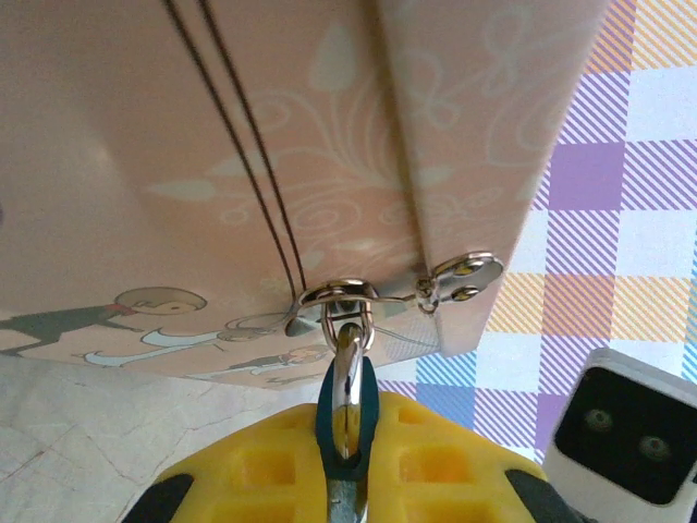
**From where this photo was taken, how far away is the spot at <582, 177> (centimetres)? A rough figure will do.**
around 57 centimeters

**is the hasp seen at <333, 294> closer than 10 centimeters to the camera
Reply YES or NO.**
YES

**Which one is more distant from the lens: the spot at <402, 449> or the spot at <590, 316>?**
the spot at <590, 316>

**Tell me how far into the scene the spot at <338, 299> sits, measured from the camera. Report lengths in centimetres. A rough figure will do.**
around 8 centimeters

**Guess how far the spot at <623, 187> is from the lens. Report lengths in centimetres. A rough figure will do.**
around 56 centimeters

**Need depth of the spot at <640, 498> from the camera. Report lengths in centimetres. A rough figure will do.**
around 15 centimeters

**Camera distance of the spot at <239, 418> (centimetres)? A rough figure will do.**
around 27 centimeters

